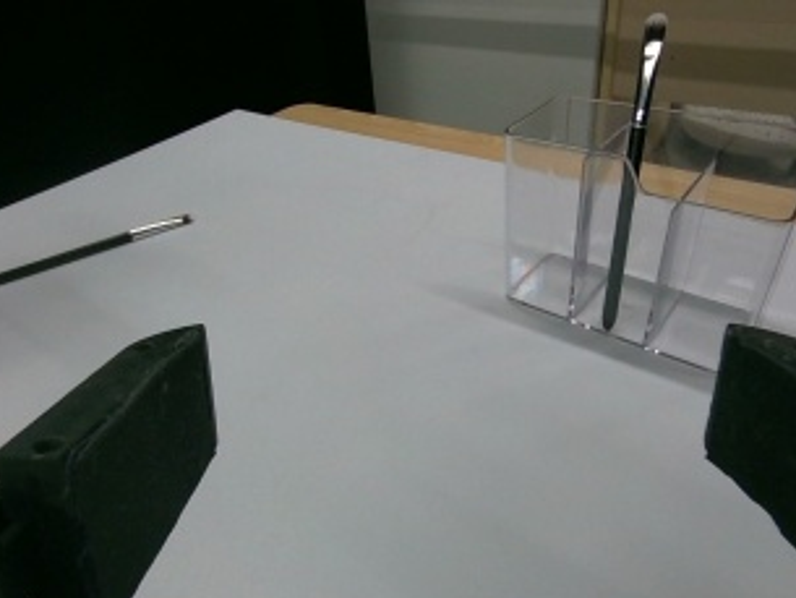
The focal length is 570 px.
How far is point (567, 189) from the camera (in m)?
0.268
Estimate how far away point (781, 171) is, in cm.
25.5
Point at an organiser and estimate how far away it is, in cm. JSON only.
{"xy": [719, 189], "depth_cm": 27.9}
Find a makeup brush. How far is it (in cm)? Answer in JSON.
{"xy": [619, 275], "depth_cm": 27.6}
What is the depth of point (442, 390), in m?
0.282
